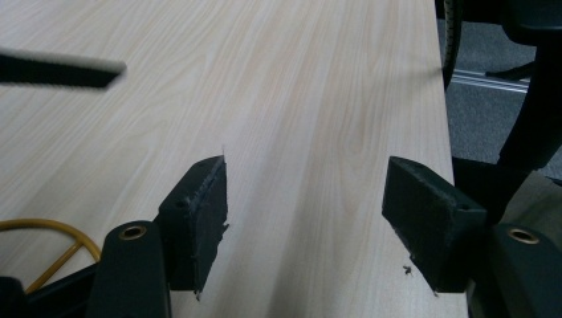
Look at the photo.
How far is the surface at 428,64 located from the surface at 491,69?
135.7 cm
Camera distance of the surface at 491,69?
131.5 cm
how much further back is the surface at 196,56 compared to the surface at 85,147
6.9 cm
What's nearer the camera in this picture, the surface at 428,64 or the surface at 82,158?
the surface at 82,158
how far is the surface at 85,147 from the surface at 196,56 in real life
13.9 cm
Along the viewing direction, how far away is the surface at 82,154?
22.6 cm
